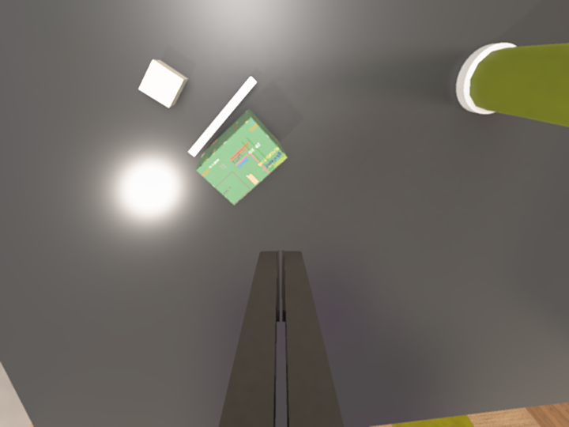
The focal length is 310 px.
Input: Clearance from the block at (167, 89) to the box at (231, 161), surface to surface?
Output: 6.8 cm
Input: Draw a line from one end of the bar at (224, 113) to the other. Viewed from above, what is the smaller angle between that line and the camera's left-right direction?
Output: 46 deg
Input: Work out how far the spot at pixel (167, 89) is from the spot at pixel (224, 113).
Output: 7.1 cm
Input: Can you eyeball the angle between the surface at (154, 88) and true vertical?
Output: 90 deg
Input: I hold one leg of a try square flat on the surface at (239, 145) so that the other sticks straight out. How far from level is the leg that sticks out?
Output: 90 deg
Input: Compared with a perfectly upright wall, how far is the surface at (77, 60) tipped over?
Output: 90 deg
